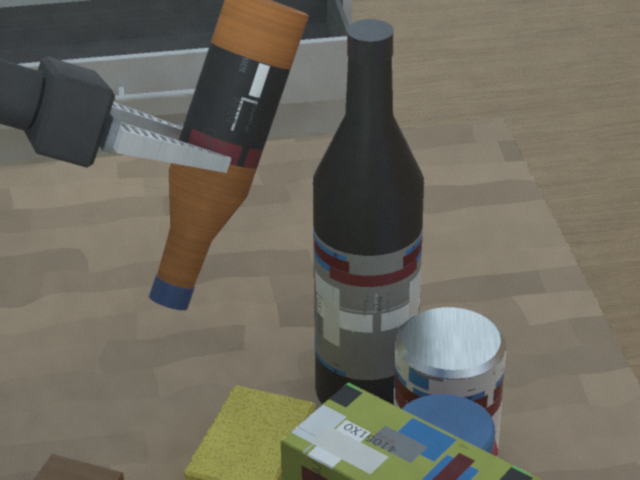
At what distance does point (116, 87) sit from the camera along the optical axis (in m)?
2.487

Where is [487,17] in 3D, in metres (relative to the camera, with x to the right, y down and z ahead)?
(0.384, -0.510, 3.635)

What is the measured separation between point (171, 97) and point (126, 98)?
2.75 inches

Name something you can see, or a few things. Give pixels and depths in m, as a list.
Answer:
- bottle (365, 228): 1.058 m

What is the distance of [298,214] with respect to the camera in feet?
4.508

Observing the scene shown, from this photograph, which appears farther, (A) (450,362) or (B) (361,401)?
(A) (450,362)

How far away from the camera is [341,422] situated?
841mm

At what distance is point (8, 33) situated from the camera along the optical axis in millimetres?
2691

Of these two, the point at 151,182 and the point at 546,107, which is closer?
the point at 151,182

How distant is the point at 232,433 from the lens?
1103 mm

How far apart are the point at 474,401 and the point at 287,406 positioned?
14.6 cm

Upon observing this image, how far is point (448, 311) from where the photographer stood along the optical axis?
3.561 feet

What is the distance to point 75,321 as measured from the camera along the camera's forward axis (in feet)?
4.120

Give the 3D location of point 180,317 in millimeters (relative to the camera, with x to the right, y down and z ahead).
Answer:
(-111, 61, 1259)

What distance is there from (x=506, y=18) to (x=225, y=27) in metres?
2.595

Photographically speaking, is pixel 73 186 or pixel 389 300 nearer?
pixel 389 300

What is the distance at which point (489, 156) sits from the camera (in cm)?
144.7

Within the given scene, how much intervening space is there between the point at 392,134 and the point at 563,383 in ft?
0.873
